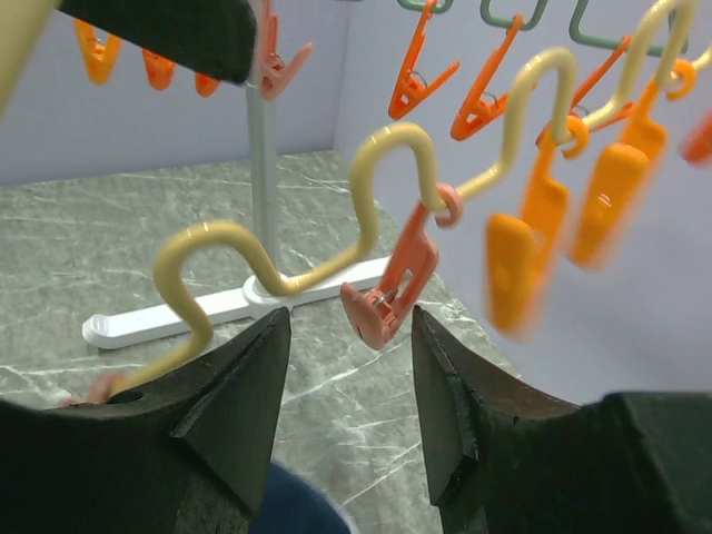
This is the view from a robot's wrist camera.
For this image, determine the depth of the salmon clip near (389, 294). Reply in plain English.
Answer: I'd estimate 154 mm.
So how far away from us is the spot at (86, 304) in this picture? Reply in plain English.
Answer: Maybe 482 mm.
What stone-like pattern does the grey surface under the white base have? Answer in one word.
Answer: marbled
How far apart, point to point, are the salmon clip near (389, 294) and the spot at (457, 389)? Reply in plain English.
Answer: Around 74 mm, point to point.
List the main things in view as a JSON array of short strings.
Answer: ["wavy yellow bar", "wavy green bar", "orange clips", "salmon clips", "white pole and base", "black gripper fingers", "dark blue rounded object"]
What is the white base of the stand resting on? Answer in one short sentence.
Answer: It rests on a grey surface with pale veins.
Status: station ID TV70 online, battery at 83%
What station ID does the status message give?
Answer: Station ID TV70
